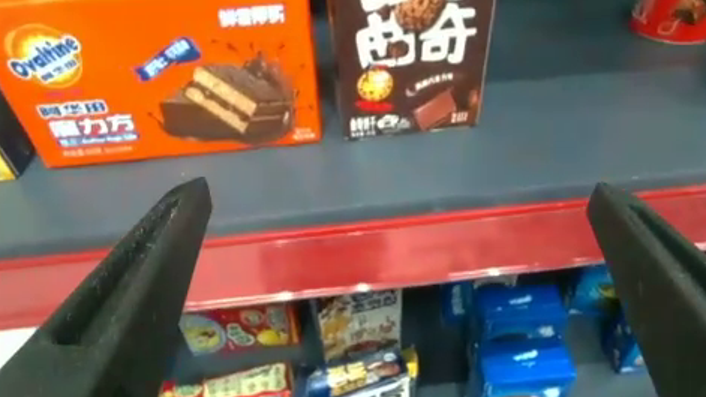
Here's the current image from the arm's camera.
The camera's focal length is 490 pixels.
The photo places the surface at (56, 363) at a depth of 7 cm.
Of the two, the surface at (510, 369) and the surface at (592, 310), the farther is the surface at (592, 310).
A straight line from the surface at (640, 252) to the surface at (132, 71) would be 28 cm long.
